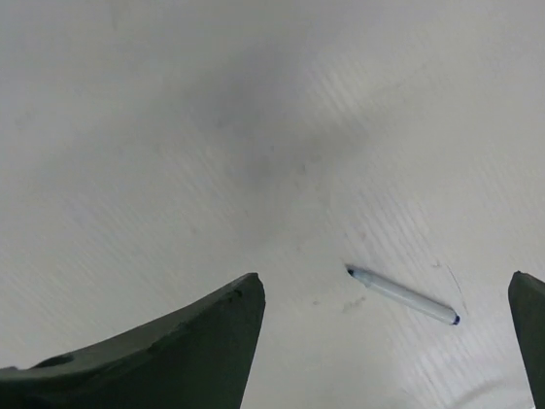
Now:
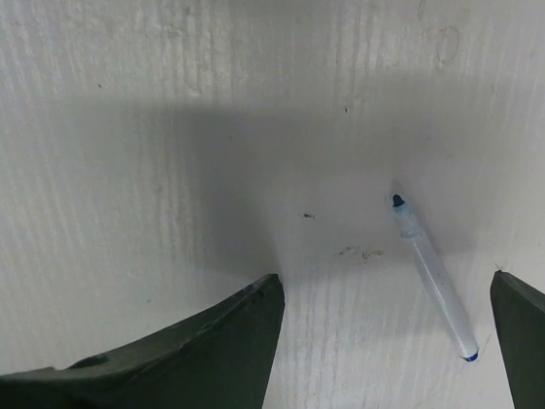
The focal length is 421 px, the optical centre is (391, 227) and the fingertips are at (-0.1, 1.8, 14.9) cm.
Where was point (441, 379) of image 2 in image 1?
[451, 342]
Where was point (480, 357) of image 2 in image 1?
[462, 317]
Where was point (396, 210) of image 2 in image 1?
[353, 276]
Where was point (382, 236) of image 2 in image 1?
[357, 292]
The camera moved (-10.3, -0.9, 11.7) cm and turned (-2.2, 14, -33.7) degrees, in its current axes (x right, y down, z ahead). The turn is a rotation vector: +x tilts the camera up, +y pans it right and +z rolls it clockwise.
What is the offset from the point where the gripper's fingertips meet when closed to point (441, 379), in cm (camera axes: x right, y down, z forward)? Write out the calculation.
Same point in image 1: (451, 342)
Lens distortion: small
Without the rotation = (451, 342) rotated by (2.2, -14, 33.7) degrees = (284, 311)
Shift in x = 284 - 441 = -157 px
Pixels from centre = 284 - 391 = -107 px
Depth = (focal length · move right - pixels from centre · move ahead) / shift = (421 · (-10.3) - (-107) · 11.7) / (-157) = (-4336.3 - (-1251.9)) / (-157) = -3084.4 / (-157) = 19.6 cm
Right of the camera = (x - centre x) · depth / focal length = (441 - 391) · 19.6 / 421 = 2.3 cm
Down from the camera = (y - centre y) · depth / focal length = (379 - 227) · 19.6 / 421 = 7.1 cm
From the fingertips = (right, down, depth) - fingertips = (2.3, 7.1, 19.6) - (-0.1, 1.8, 14.9) = (2.4, 5.3, 4.7) cm
Is that point where the fingertips would close? no
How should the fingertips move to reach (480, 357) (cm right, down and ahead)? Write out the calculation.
Same point in image 1: (462, 317)
Lens distortion: small
Without the rotation = (462, 317) rotated by (2.2, -14, 33.7) degrees = (307, 296)
Shift in x = 307 - 480 = -173 px
Pixels from centre = 307 - 391 = -84 px
Depth = (focal length · move right - pixels from centre · move ahead) / shift = (421 · (-10.3) - (-84) · 11.7) / (-173) = (-4336.3 - (-982.8)) / (-173) = -3353.5 / (-173) = 19.4 cm
Right of the camera = (x - centre x) · depth / focal length = (480 - 391) · 19.4 / 421 = 4.1 cm
Down from the camera = (y - centre y) · depth / focal length = (357 - 227) · 19.4 / 421 = 6.0 cm
From the fingertips = (right, down, depth) - fingertips = (4.1, 6.0, 19.4) - (-0.1, 1.8, 14.9) = (4.2, 4.2, 4.5) cm
Is that point where the fingertips would close? no
